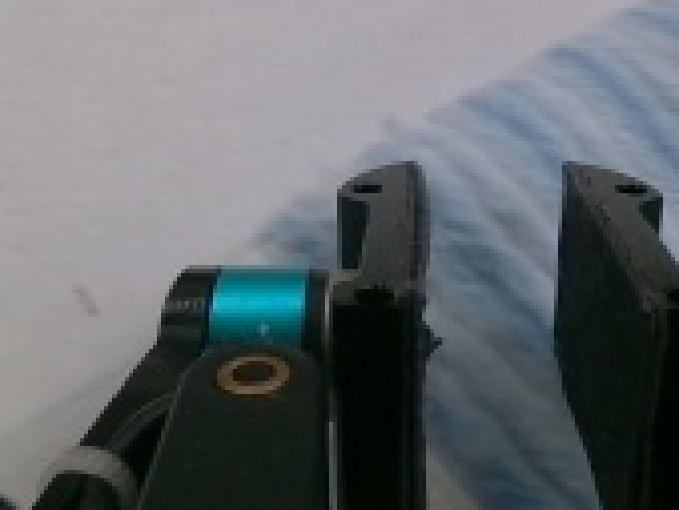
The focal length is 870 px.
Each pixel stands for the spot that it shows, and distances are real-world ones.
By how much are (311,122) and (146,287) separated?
0.041 m

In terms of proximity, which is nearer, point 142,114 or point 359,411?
point 359,411

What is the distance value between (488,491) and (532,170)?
5.7cm

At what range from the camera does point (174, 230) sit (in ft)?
0.440

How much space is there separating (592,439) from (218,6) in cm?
10.8

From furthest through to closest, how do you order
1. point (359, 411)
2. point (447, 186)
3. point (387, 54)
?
point (387, 54) > point (447, 186) > point (359, 411)

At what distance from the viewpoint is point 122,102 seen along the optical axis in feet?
0.479

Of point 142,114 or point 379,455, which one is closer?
point 379,455

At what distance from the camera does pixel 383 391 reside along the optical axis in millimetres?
77

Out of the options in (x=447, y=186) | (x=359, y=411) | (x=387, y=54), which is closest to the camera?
(x=359, y=411)

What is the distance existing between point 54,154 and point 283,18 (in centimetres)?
5.0

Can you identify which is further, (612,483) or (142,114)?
(142,114)

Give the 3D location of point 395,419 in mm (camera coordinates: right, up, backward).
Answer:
(5, -14, -78)

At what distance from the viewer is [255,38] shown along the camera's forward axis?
15.7 cm

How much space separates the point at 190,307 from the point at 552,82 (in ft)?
0.323

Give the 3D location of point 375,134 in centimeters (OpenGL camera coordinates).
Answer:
(0.7, 2.1, -14.8)

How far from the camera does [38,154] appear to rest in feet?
0.455

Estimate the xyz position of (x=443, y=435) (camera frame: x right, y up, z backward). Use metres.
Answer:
(0.012, -0.020, -0.100)

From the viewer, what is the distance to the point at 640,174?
0.142 meters

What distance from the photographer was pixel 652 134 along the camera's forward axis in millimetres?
150

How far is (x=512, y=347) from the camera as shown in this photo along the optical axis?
11.2 centimetres

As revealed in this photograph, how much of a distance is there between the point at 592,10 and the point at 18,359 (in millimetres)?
125

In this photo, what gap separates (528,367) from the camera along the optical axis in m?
0.110
